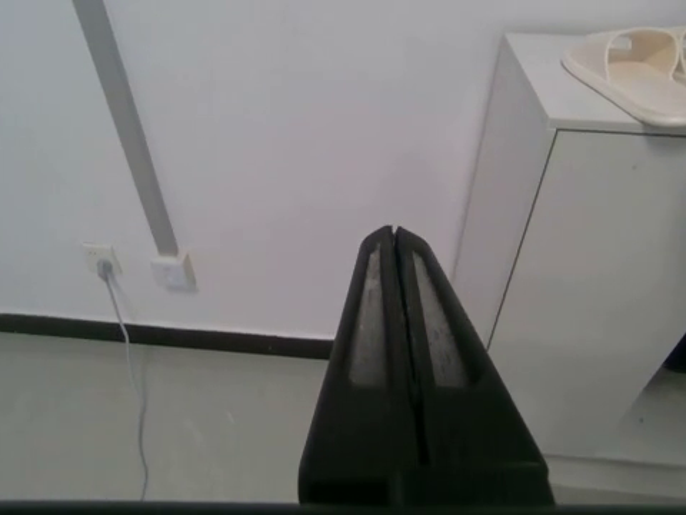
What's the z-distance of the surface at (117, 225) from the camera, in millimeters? About 806mm from the camera.
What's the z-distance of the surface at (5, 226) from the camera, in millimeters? About 835mm from the camera.
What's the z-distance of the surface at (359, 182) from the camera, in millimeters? About 707mm from the camera.
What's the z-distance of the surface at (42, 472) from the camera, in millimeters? About 836mm from the camera.
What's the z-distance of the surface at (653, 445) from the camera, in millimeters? About 743mm from the camera.
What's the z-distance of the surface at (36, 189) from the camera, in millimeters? About 772mm from the camera.
